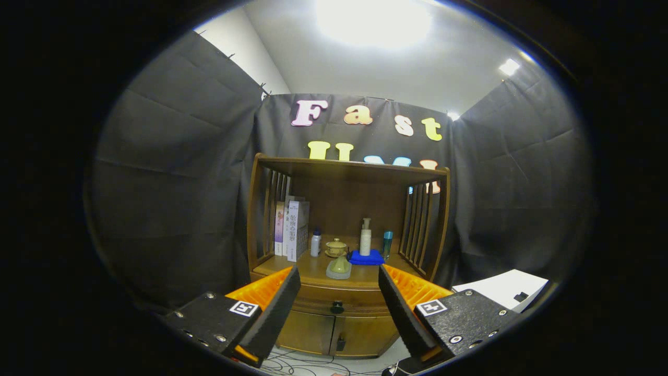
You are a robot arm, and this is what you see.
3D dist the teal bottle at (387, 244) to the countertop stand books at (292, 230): 371mm
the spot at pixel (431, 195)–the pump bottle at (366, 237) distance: 313mm
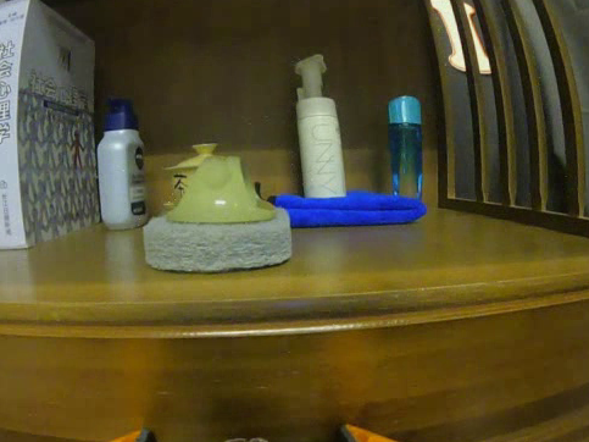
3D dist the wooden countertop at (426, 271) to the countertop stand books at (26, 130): 292mm
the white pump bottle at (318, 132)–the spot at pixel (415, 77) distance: 200mm
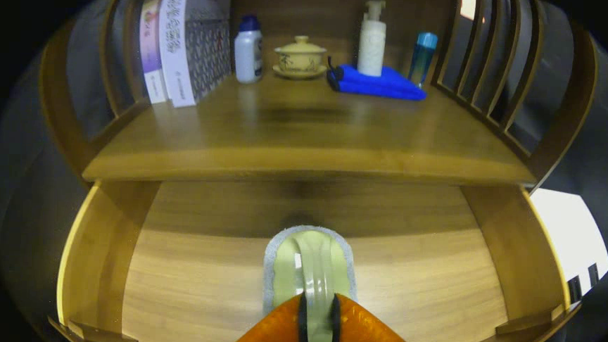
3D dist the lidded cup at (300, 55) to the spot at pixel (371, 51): 118mm
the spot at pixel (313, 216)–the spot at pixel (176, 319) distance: 212mm
